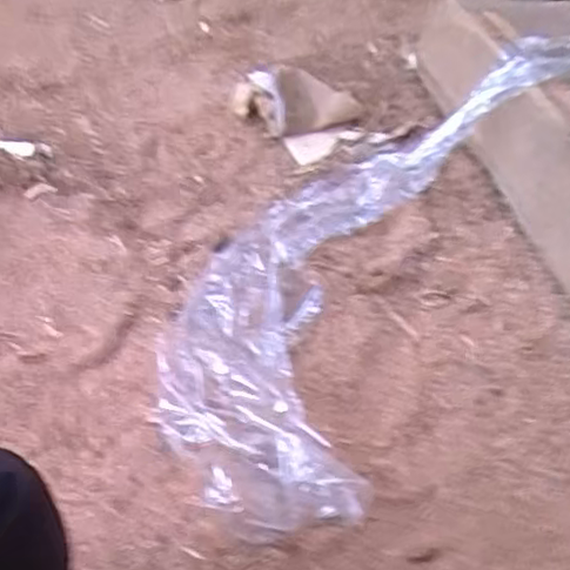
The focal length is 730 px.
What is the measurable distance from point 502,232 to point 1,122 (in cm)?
66.2

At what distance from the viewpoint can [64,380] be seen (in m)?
0.730

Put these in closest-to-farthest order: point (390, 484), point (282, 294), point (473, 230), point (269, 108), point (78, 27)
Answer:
point (390, 484)
point (282, 294)
point (473, 230)
point (269, 108)
point (78, 27)

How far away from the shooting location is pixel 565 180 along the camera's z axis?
0.786 metres

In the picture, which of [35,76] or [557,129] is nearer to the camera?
[557,129]

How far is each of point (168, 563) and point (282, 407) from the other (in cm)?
16.9

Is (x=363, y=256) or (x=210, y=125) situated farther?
(x=210, y=125)

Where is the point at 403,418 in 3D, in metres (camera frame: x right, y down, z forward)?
(0.116, 0.131, 0.699)

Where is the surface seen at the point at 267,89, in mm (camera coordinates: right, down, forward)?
(-21, -256, 992)

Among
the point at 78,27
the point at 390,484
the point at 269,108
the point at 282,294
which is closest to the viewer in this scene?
the point at 390,484

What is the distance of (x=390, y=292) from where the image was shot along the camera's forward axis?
814 mm

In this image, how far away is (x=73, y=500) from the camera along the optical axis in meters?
0.634

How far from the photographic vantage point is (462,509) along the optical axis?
2.083 ft

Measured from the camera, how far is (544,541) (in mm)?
614

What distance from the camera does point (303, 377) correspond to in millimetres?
731

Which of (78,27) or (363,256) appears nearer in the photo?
(363,256)

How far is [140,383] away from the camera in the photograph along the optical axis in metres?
0.731

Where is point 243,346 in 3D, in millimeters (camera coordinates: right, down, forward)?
(-41, 62, 734)

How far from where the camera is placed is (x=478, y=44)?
3.275 ft

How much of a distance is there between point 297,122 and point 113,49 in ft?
1.094

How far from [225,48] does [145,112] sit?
0.198 meters

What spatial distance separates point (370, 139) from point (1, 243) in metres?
0.493

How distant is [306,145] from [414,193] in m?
0.169
